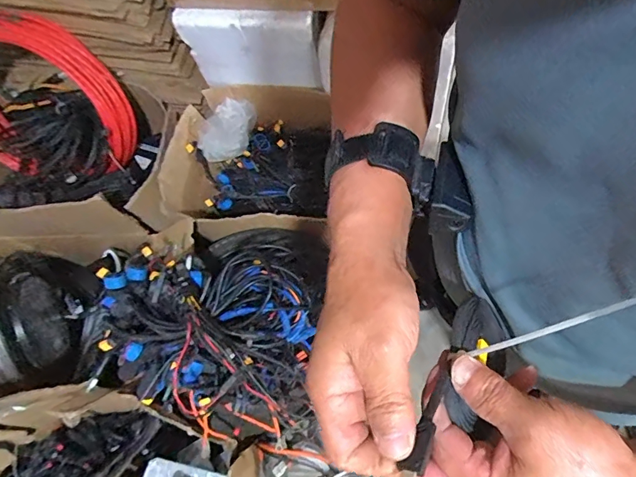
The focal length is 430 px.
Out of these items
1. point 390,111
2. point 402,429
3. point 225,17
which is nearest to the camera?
point 402,429

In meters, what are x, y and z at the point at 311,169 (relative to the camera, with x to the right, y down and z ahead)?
(-0.010, -0.174, 1.120)

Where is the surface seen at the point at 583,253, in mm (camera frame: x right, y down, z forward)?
(145, 8, 219)

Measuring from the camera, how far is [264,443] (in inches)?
39.10

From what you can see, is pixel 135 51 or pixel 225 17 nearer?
pixel 225 17

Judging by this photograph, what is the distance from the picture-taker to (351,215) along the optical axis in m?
0.271

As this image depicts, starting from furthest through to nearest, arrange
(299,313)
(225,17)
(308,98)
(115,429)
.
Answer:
1. (308,98)
2. (115,429)
3. (225,17)
4. (299,313)

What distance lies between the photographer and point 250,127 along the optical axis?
1.101 meters

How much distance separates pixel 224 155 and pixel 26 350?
0.574 meters

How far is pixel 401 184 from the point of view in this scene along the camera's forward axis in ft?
0.932

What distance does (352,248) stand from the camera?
0.854 feet

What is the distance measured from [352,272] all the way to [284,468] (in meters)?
0.881

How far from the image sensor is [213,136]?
1.077 metres

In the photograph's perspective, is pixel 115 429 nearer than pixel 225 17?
No

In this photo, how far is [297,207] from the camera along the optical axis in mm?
1105

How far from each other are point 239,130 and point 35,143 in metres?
0.403

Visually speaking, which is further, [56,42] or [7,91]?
[7,91]

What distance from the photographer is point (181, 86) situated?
112.6 centimetres

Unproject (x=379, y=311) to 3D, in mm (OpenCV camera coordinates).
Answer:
(34, 40, 231)

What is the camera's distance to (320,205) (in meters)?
1.086

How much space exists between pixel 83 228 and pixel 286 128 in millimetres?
508

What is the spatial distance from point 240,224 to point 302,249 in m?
0.154

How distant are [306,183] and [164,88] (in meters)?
0.400
